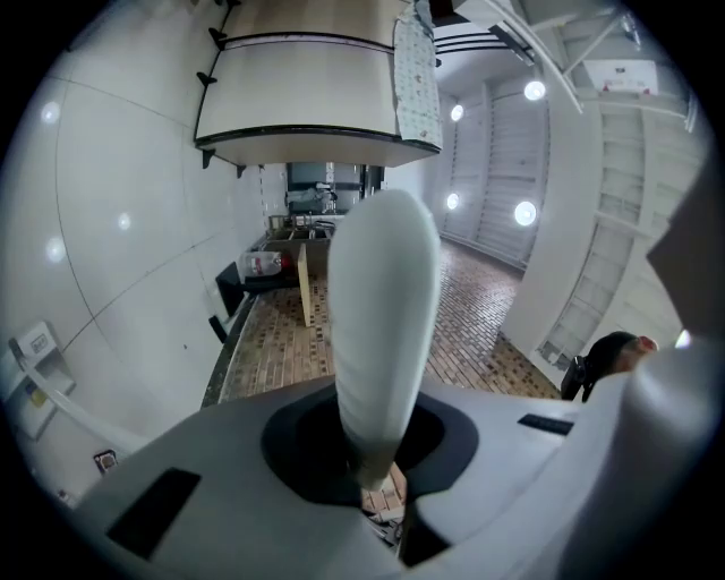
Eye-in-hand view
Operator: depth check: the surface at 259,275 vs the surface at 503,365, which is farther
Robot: The surface at 259,275
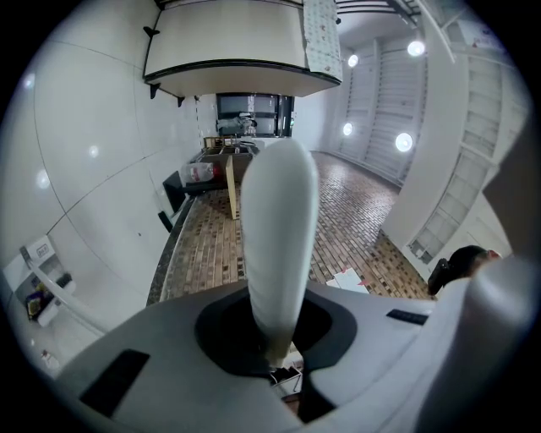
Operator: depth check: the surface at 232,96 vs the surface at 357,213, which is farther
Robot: The surface at 232,96
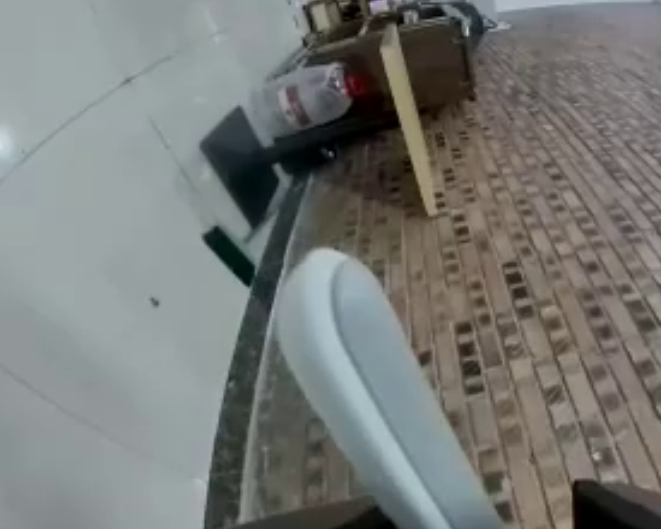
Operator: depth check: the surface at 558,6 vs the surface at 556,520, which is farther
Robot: The surface at 558,6
